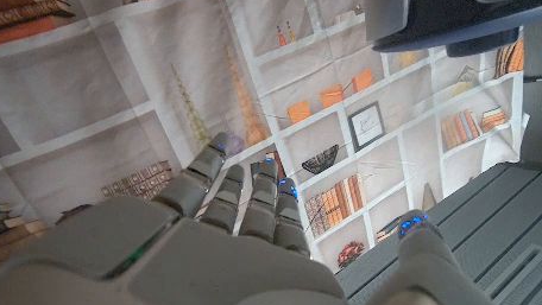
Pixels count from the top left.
- Identify the one closer to the camera: the point at [133, 24] or the point at [389, 178].
- the point at [133, 24]
- For this image, determine the depth of the point at [334, 59]. Use inches.
- 25.9 in
- What's the depth to the point at [421, 141] (inches)?
- 31.2 in
- How far does the point at [385, 71] lie from the point of view of this shot (inches)?
- 28.1 in
- 70 in: is the point at [460, 75] farther than that from the camera? Reply YES or NO.
- NO
- Distance between the point at [389, 178] and the point at [385, 71] please
Use inches.
- 11.0 in
- Camera distance of the point at [322, 176] (inches)?
- 27.3 in
